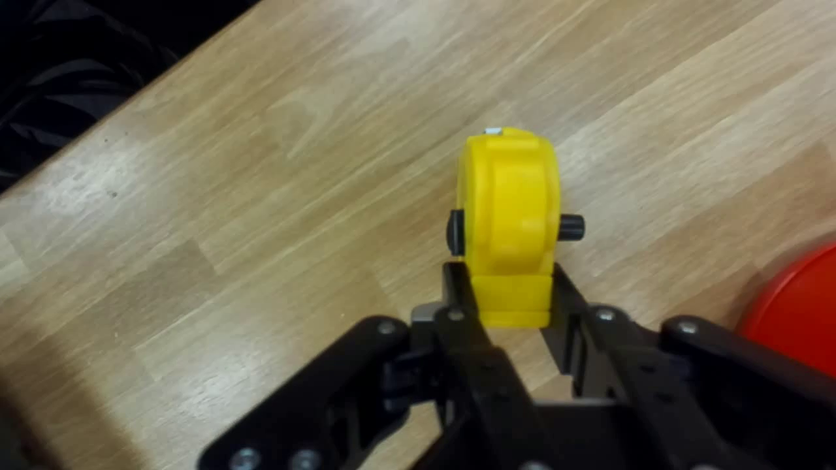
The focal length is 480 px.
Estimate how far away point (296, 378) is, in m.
0.101
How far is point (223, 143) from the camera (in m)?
0.210
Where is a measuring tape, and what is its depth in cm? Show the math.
Position in the image: (516, 209)
Opposite edges: (498, 327), (532, 133)
Size in the image = sqrt((532 - 498)^2 + (327 - 133)^2) = 197 px
Physical size: about 6.3 cm
Distance from the camera = focal length * physical size / size in the image = 480 * 6.3 / 197 = 15.4 cm
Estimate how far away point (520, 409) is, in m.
0.085
